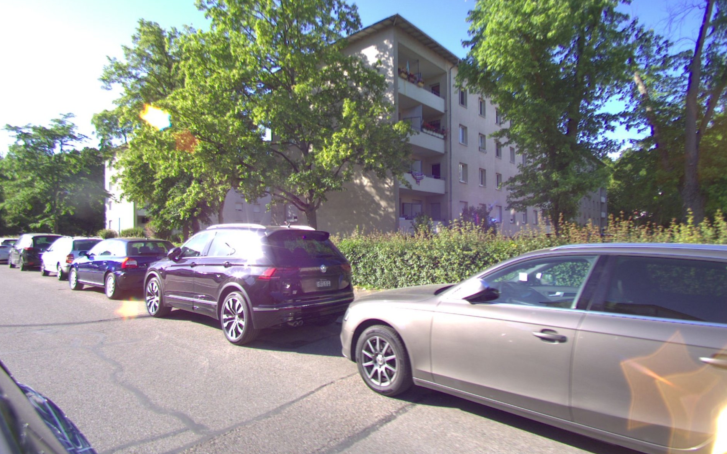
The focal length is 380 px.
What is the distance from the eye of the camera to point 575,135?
16.2m

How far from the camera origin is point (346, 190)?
24.0m

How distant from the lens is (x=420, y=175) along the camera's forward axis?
24168 millimetres

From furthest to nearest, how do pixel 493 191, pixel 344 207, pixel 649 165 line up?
pixel 493 191, pixel 344 207, pixel 649 165

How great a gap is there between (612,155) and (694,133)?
3732mm

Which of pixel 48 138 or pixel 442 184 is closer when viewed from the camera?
pixel 442 184

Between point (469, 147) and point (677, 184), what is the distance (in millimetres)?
13342

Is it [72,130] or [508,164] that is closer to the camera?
[508,164]

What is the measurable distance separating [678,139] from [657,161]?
1942 millimetres

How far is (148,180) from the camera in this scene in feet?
89.3

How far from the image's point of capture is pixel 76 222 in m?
60.6

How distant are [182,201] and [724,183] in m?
27.7

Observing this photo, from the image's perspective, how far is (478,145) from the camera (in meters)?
30.4

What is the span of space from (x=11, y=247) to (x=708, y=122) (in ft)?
104

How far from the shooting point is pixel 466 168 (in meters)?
28.8

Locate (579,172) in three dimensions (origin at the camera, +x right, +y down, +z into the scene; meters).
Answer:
(9.31, -2.29, 16.63)

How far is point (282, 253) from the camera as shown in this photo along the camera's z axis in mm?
5094

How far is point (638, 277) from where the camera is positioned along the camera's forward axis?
3.48 meters

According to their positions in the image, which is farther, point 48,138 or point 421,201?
point 48,138

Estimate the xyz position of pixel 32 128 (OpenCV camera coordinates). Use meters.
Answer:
(-30.58, -8.80, 34.78)

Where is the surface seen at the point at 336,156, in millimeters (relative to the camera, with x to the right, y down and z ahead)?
(-961, -2465, 13618)

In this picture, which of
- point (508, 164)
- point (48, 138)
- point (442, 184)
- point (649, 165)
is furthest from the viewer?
point (48, 138)

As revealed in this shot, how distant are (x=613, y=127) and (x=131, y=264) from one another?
18.6 m
